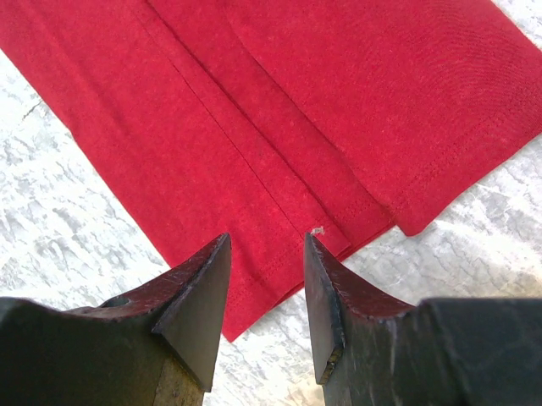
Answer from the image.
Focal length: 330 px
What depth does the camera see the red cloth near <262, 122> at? 22.3 centimeters
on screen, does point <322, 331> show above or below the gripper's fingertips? below
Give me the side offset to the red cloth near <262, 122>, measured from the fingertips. left by 0.5 centimeters
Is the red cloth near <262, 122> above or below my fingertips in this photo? above
